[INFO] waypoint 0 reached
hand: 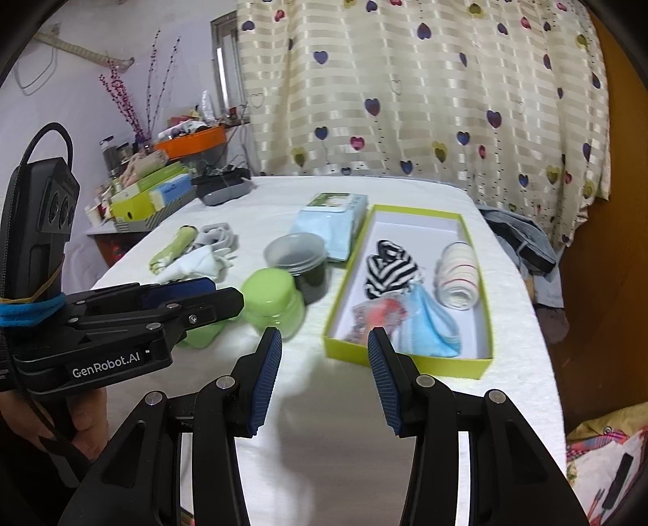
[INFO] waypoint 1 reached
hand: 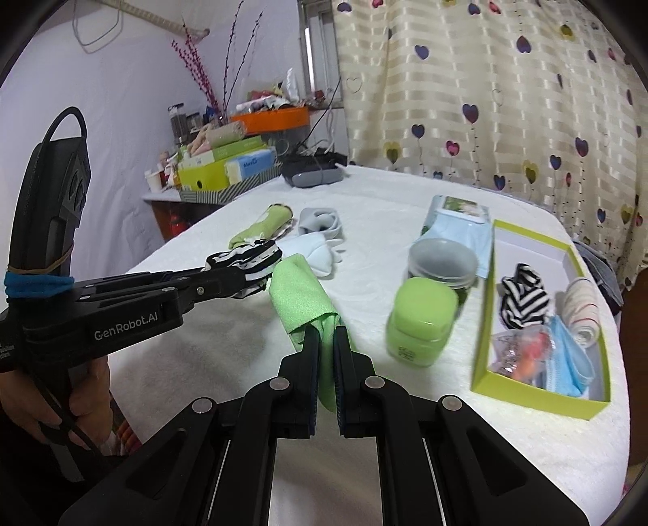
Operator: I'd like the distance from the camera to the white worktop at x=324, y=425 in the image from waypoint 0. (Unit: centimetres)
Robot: roughly 17.2 cm
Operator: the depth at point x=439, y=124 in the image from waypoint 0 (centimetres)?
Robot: roughly 63.1 cm
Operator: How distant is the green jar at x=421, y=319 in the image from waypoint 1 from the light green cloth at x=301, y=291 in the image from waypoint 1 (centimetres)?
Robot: roughly 8.8 cm
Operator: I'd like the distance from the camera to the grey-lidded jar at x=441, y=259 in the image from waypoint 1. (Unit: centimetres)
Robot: roughly 20.9 cm
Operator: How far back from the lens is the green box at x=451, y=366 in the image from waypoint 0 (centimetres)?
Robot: roughly 17.7 cm
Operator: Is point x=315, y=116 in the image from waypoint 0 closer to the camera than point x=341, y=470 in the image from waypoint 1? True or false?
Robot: false
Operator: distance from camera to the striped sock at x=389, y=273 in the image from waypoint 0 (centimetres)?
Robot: roughly 26.4 cm
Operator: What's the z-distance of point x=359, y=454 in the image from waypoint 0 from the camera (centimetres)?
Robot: roughly 14.9 cm
